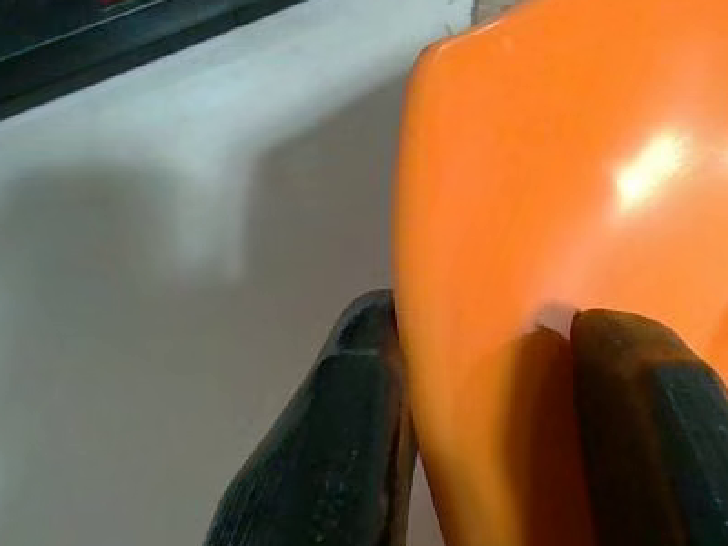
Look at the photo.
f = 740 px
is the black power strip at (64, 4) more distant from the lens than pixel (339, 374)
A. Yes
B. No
A
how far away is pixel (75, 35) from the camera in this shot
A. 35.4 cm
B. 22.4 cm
B
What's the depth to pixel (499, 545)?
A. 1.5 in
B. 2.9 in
B
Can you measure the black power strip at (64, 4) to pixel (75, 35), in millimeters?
11 mm
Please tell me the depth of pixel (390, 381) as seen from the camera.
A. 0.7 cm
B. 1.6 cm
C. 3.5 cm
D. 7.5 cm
D
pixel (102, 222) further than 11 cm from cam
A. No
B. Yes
B
